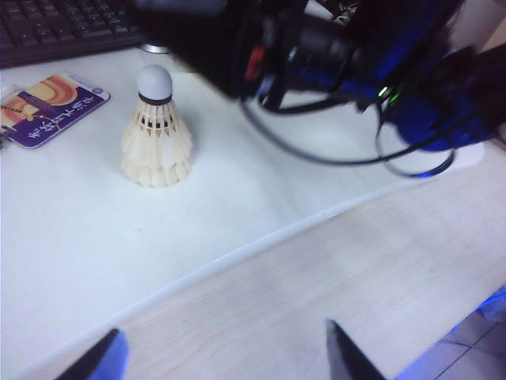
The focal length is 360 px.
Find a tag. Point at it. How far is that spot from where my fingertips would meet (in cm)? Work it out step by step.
Where the fingertips would meet: at (224, 334), depth: about 9.5 cm
Tag: at (44, 110), depth: about 36.7 cm
Ahead = object depth - fingertip depth = 36.7 - 9.5 = 27.2 cm
Right of the fingertips: about -20.9 cm
Down from the fingertips: about -12.0 cm
Total distance = sqrt(ahead^2 + right^2 + down^2) = sqrt(27.2^2 + (-20.9)^2 + (-12.0)^2) = 36.3 cm
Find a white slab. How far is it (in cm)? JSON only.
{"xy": [96, 245], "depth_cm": 29.7}
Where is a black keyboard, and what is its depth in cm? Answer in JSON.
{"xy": [41, 31], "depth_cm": 41.2}
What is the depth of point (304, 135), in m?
0.432
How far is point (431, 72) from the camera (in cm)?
26.2
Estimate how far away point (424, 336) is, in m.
0.367
